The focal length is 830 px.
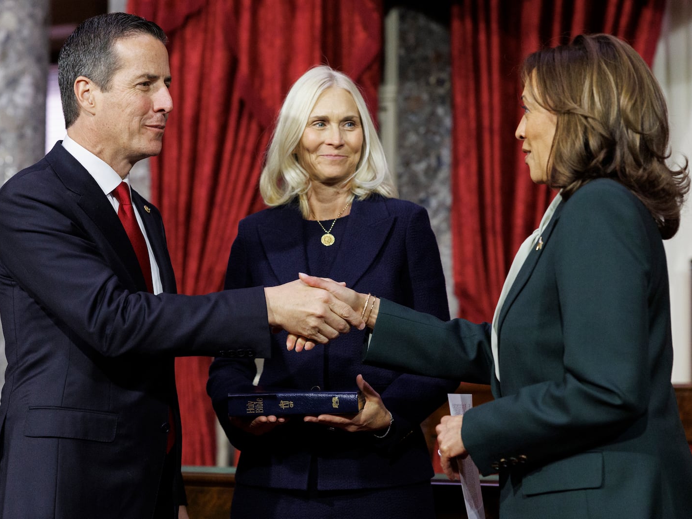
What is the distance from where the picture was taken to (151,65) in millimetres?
2185

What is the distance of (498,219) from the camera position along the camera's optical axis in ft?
15.7

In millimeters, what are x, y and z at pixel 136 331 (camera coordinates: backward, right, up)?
(-1807, -461, -158)

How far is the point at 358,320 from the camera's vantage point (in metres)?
2.07

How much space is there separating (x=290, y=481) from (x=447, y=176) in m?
3.13

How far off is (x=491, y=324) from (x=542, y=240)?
53 centimetres

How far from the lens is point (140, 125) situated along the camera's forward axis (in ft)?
7.10

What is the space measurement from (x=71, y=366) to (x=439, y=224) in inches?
134

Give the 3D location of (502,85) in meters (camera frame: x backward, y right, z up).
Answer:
(-4.84, 0.91, 1.02)

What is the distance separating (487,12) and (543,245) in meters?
3.59

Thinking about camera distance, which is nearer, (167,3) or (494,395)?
(494,395)

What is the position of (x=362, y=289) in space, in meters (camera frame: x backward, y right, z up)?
(-2.33, 0.05, -0.08)

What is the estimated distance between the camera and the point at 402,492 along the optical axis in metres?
2.19

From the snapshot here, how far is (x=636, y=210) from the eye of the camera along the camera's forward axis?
1531 mm

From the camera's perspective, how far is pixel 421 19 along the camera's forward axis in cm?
503

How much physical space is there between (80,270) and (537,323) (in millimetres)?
982

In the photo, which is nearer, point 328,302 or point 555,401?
point 555,401

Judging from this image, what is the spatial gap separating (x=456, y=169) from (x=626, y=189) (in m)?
3.36

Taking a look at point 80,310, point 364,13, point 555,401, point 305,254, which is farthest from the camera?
point 364,13

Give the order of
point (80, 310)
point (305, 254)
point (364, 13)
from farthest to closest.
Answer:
1. point (364, 13)
2. point (305, 254)
3. point (80, 310)

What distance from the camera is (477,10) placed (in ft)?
16.1

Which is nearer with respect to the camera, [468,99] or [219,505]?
[219,505]

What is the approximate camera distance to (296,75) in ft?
15.8
